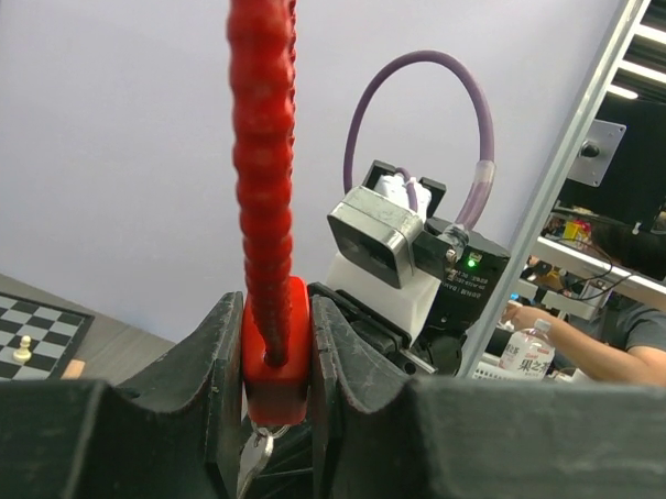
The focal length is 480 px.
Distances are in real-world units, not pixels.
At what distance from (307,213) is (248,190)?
2.539 feet

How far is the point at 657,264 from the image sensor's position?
94.2 centimetres

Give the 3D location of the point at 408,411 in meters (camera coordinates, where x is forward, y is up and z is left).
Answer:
(0.041, -0.014, -0.006)

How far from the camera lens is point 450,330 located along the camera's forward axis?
308 millimetres

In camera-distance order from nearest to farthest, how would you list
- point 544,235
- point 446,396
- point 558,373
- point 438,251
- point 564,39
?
point 446,396 → point 438,251 → point 564,39 → point 544,235 → point 558,373

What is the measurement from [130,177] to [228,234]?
20.9cm

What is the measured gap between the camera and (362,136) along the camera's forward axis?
819 millimetres

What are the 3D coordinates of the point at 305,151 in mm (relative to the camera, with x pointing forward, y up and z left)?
(824, 171, 50)

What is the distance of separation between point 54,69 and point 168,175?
28.3 cm

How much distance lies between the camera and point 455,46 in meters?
0.793

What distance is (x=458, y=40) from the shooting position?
791mm

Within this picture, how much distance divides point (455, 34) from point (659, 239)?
52.9 centimetres

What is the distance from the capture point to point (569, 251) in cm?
94.9

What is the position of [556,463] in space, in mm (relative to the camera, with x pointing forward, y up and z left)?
(33, -14, -15)

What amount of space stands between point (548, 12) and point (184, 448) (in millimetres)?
900

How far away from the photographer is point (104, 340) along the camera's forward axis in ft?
2.498

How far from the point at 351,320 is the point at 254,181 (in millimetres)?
188

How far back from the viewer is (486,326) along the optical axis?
866 mm

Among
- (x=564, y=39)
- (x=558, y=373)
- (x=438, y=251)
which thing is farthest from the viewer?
(x=558, y=373)

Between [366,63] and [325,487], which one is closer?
[325,487]

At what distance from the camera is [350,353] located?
98mm

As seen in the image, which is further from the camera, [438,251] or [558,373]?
[558,373]
